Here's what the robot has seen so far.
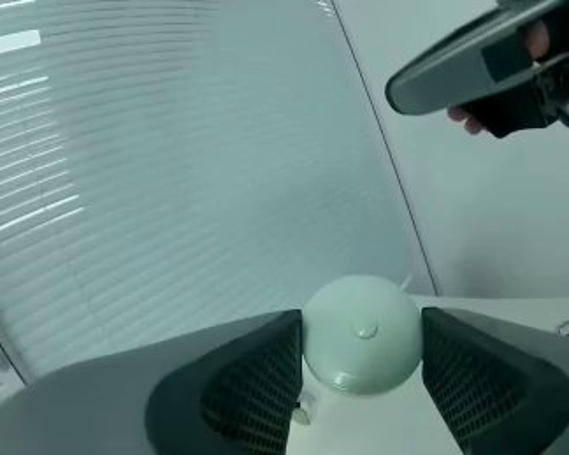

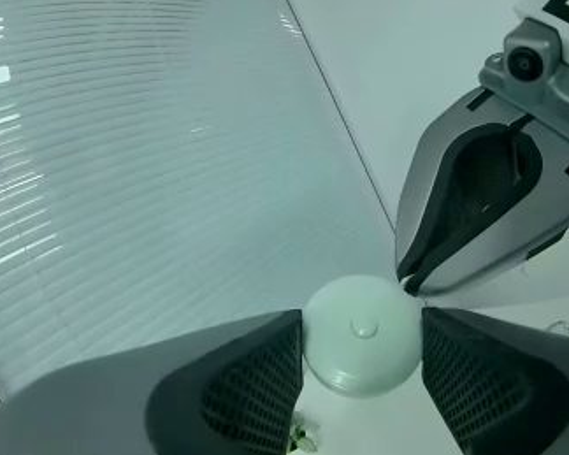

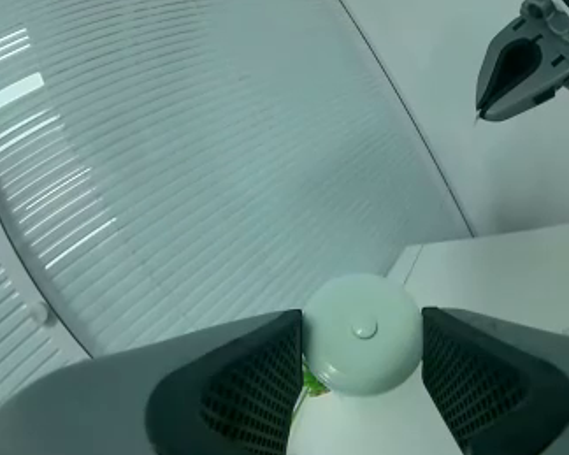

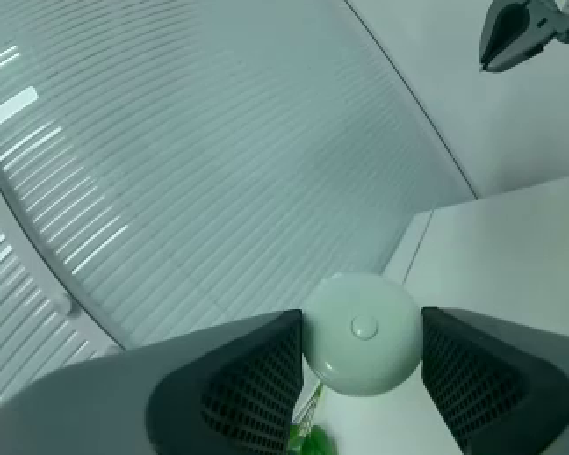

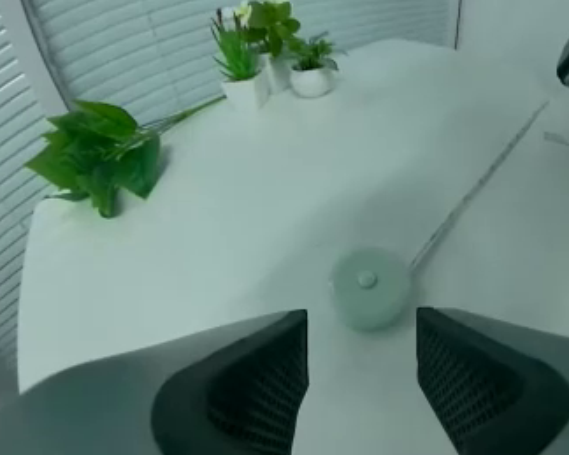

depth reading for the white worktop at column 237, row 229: 230 mm.
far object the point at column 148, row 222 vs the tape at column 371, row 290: The point at column 148, row 222.
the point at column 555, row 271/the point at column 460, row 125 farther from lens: The point at column 460, row 125.
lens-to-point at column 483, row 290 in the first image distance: 847 mm.
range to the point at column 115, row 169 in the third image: 477 mm.
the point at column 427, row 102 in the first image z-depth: 112 mm.
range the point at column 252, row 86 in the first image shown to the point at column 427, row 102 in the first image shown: 604 mm.
